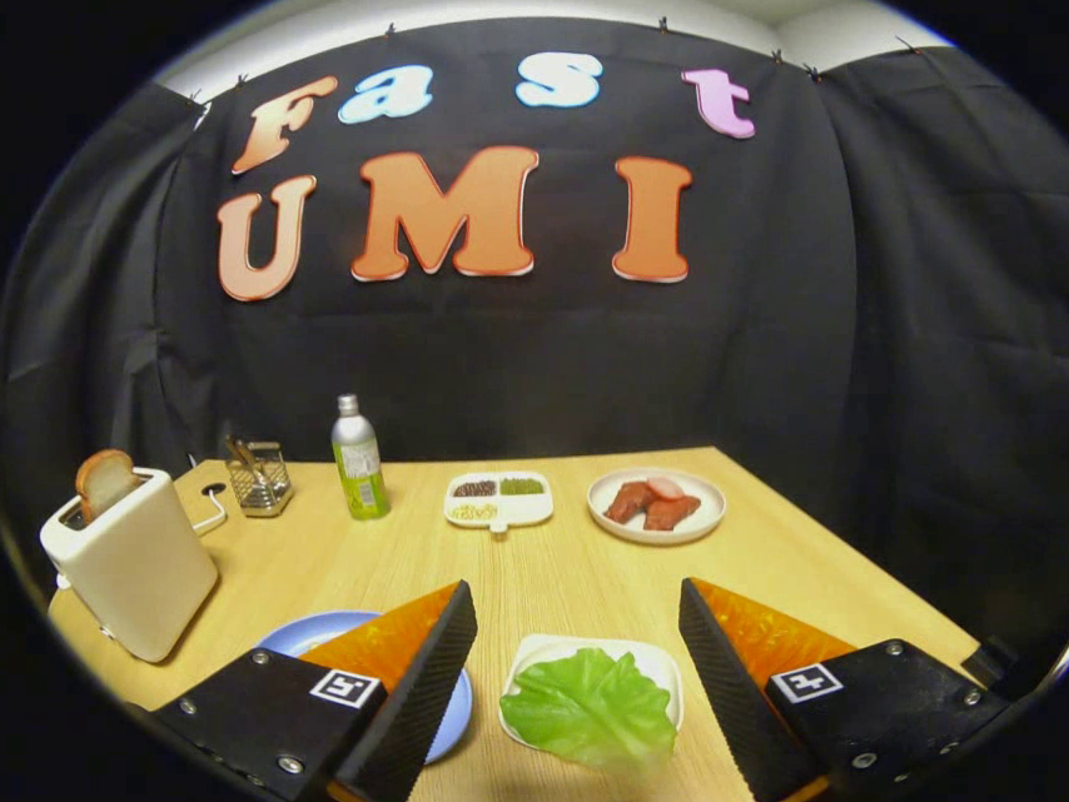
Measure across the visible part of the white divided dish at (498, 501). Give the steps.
Physical span ≈ 15.8 cm
Opposite edges: (444, 501), (552, 501)
Apparent span = 552 - 444 = 108 px
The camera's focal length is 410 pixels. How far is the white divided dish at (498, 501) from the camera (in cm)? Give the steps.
Distance from the camera = focal length * physical span / apparent span = 410 * 15.8 / 108 = 60.0 cm
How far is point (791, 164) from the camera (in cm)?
67.0
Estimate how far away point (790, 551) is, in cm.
44.5
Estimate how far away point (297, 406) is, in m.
0.762
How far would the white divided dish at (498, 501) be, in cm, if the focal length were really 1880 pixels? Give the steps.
Distance from the camera = focal length * physical span / apparent span = 1880 * 15.8 / 108 = 275.0 cm
